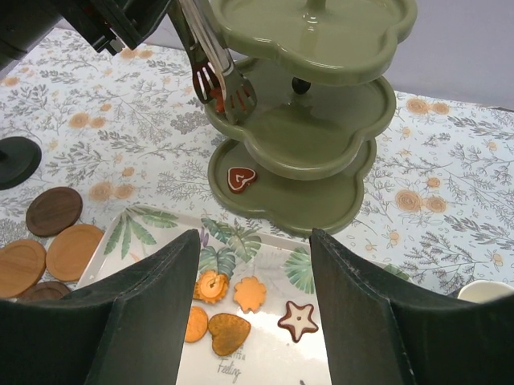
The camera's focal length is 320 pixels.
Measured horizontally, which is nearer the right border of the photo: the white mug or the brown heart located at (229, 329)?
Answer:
The white mug.
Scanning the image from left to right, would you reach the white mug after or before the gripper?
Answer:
After.
